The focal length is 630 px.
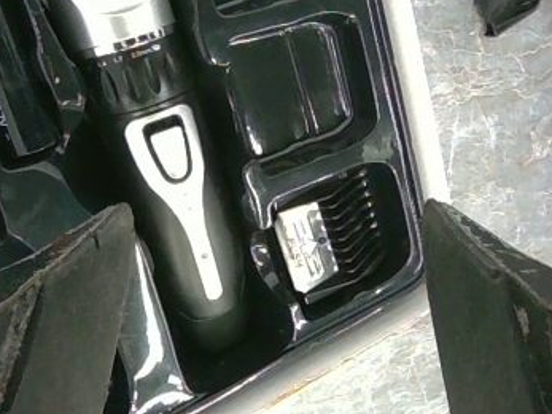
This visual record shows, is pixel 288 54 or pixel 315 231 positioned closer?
pixel 288 54

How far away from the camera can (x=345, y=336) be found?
0.25 metres

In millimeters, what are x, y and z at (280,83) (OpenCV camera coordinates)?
(2, -45, 227)

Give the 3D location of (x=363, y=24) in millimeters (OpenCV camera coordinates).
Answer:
(33, -68, 229)

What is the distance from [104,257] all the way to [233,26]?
112 mm

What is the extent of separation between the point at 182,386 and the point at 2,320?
6.06 inches

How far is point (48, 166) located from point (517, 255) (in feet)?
0.48

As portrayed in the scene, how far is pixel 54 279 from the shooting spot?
10.0 cm

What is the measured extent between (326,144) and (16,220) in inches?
4.45

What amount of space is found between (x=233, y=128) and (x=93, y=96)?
0.05 m

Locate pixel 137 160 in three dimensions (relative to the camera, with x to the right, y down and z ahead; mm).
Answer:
(-46, -16, 209)

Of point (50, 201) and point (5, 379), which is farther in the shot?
point (50, 201)

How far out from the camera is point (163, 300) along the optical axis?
23.5cm

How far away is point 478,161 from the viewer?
343 mm

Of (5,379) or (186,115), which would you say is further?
(186,115)

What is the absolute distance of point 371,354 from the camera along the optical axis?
338mm

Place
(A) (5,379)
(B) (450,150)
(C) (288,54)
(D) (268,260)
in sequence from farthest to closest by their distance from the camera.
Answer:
(B) (450,150) → (D) (268,260) → (C) (288,54) → (A) (5,379)

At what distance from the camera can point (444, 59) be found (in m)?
0.32

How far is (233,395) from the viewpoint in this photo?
9.32 inches

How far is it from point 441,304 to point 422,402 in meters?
0.25

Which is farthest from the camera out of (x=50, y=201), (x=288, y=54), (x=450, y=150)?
(x=450, y=150)

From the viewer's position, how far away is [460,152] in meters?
0.34

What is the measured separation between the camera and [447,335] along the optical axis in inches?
5.05
